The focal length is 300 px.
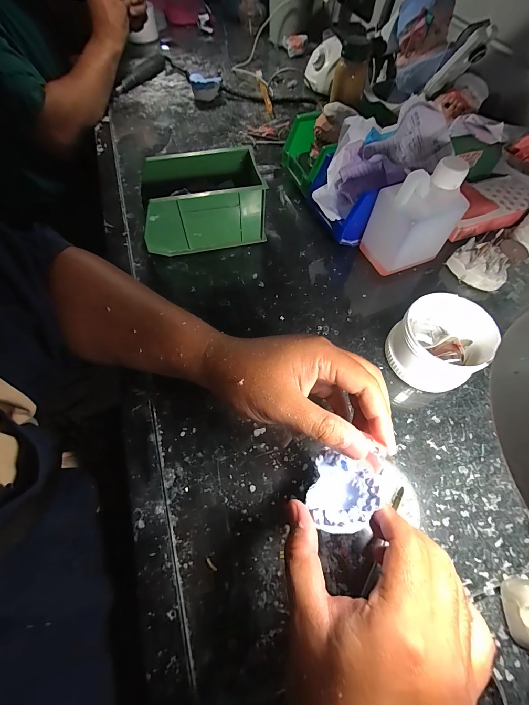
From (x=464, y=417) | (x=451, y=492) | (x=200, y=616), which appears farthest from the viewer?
(x=464, y=417)

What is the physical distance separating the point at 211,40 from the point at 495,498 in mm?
1269

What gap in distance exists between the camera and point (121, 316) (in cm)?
28.5

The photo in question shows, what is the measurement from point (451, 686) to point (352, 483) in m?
0.116

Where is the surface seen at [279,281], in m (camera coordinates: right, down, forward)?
(0.021, -0.097, 0.415)

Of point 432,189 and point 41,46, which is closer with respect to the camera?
point 432,189

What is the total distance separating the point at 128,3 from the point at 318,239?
738 millimetres

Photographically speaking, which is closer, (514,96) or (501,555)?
(501,555)

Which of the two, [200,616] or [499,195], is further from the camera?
[499,195]

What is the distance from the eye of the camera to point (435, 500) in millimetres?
288

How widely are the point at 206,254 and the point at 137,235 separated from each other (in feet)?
0.371

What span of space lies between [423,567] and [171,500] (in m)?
0.211

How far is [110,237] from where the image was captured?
18.00 inches

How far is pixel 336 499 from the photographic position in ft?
0.813

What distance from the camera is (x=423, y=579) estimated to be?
175 millimetres

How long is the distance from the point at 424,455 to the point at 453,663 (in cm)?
17.8

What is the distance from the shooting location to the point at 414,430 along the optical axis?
1.050 ft

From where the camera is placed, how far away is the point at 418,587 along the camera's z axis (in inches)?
6.70

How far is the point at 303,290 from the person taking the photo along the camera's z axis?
0.409 meters

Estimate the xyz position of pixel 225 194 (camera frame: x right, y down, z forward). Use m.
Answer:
(-0.048, -0.197, 0.374)

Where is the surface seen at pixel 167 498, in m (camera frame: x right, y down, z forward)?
(-0.092, 0.139, 0.287)

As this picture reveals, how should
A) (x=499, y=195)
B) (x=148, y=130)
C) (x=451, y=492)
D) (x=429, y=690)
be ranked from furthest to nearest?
(x=148, y=130) → (x=499, y=195) → (x=451, y=492) → (x=429, y=690)

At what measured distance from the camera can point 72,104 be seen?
1.844 ft
